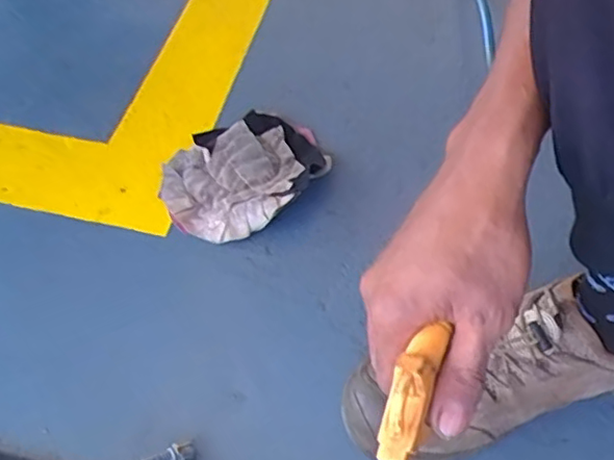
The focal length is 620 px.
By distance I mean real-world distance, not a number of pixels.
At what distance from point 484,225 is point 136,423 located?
342mm

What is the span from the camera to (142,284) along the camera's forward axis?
60.2 cm

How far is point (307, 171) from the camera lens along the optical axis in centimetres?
62.6

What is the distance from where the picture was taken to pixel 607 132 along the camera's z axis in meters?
0.308

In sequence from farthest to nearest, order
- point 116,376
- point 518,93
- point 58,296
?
point 58,296
point 116,376
point 518,93

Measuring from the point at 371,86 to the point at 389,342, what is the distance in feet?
1.639

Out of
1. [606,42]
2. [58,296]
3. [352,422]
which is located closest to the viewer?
[606,42]

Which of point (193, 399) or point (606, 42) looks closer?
point (606, 42)

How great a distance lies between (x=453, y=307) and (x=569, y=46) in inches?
5.42

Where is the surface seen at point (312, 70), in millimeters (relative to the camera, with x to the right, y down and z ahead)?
(7, -198, 775)

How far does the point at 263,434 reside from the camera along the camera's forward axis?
0.518 m

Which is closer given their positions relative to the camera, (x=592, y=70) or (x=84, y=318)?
(x=592, y=70)

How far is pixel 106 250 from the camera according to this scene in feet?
2.040

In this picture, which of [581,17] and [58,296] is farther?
[58,296]

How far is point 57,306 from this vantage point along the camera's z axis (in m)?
0.591

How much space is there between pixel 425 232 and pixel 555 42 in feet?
0.371

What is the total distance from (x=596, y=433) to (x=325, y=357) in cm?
23.1

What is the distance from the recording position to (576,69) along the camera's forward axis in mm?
285

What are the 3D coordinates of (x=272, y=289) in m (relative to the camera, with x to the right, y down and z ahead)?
(-0.033, 0.057, 0.594)

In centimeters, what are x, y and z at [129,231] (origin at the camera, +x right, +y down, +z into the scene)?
(-18.2, 0.2, 63.8)

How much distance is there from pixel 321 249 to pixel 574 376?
0.260 meters

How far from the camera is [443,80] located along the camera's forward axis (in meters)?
0.783

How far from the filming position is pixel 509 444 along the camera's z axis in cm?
50.0
